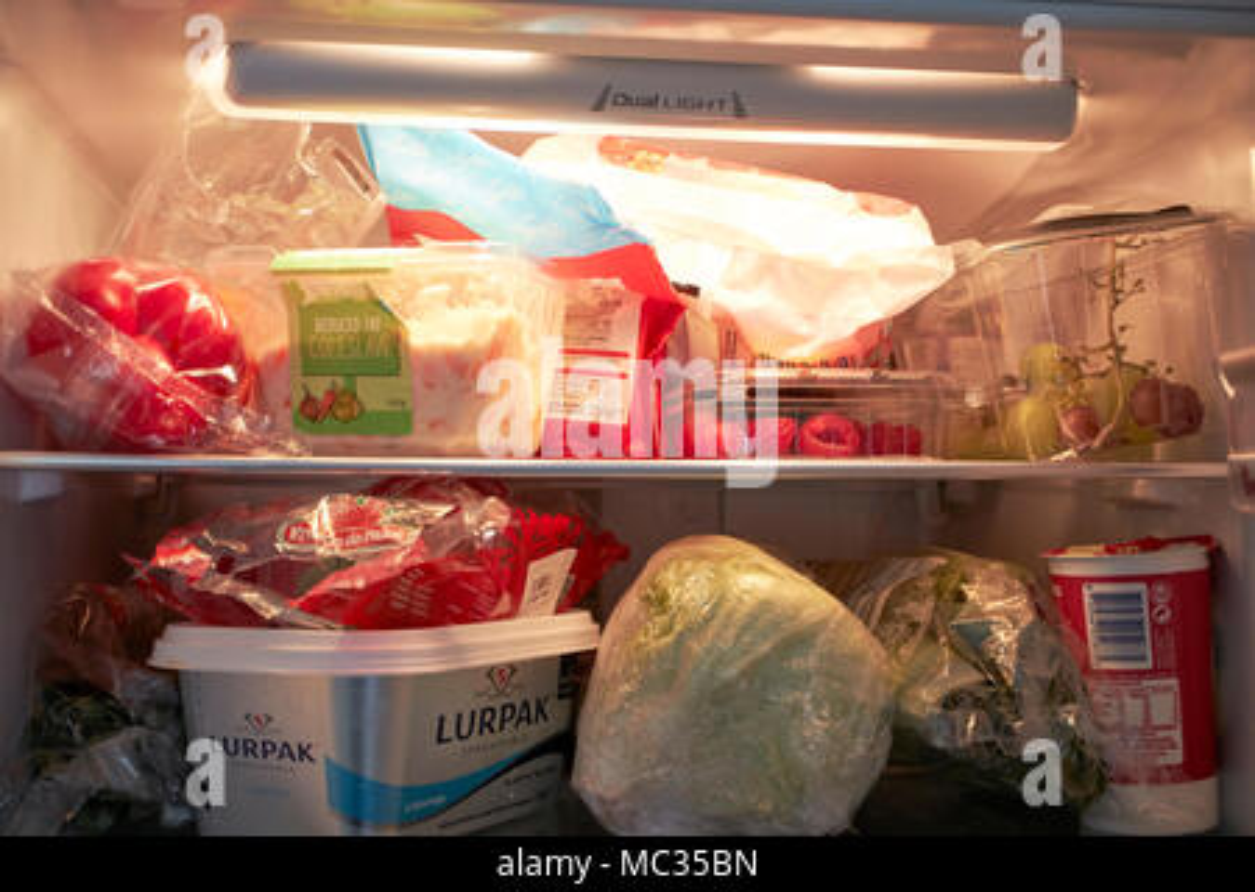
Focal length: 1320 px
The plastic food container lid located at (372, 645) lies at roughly 20.7 in from the camera.
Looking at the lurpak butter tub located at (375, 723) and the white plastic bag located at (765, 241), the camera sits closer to the lurpak butter tub.
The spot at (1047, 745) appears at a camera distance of 21.9 in.
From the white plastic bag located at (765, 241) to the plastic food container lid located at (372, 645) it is 10.1 in.
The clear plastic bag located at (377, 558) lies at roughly 21.2 in from the camera.
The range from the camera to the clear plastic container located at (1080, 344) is 23.8 in.
